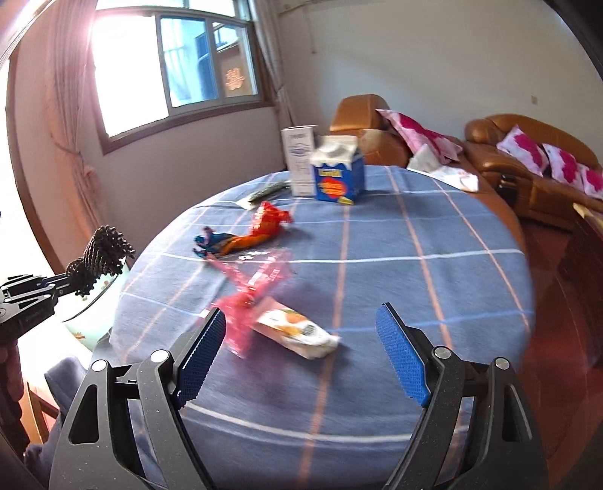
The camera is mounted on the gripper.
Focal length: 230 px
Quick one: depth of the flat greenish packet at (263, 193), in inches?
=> Roughly 17.4 in.
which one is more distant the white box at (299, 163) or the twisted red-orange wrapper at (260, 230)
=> Looks like the white box.
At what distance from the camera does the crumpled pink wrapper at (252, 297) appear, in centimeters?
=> Close to 20.1 cm.
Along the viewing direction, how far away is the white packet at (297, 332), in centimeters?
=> Approximately 15.8 cm.
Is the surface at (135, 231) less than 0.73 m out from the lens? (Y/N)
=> N
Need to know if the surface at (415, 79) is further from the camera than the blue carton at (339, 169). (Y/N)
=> Y
